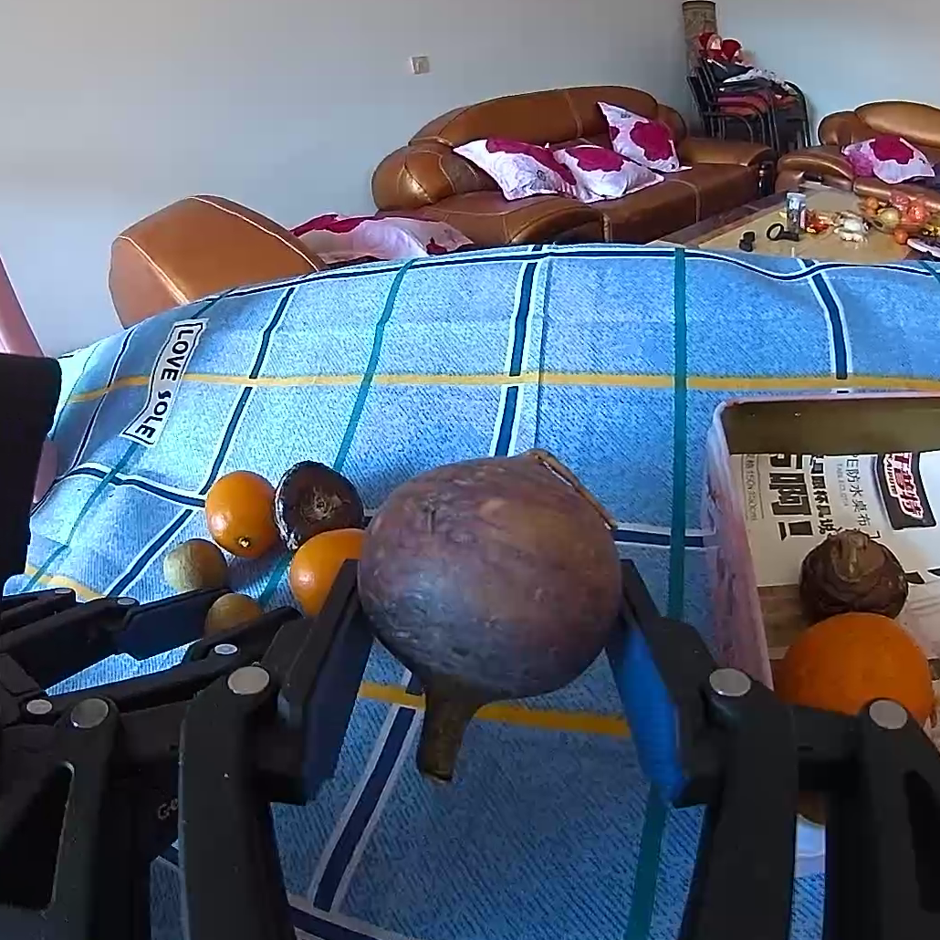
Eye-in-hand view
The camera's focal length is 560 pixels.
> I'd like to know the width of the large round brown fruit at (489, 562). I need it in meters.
About 0.044 m.
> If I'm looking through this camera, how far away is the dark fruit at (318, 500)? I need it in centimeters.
About 21.8 cm.
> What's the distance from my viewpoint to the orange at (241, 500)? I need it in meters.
About 0.218 m.
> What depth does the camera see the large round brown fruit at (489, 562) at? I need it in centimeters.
About 8.8 cm.
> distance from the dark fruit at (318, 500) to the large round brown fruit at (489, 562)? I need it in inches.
About 5.8 in.
